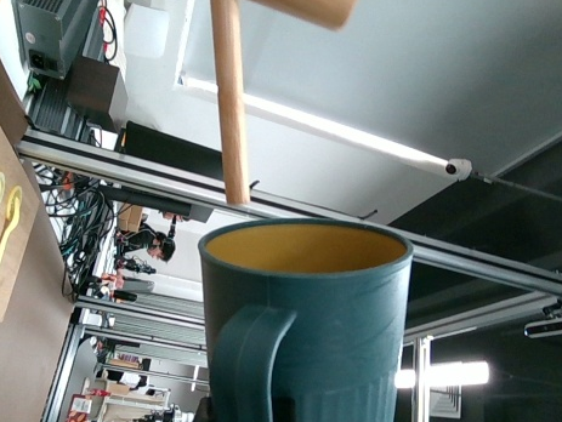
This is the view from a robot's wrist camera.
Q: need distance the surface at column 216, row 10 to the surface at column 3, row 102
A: 61.0 centimeters
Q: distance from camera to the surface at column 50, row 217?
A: 112.1 centimeters
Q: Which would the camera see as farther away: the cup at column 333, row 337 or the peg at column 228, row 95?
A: The peg
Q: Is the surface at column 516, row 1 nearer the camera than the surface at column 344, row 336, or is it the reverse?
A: The surface at column 344, row 336
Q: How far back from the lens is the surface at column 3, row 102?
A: 65.4 centimeters
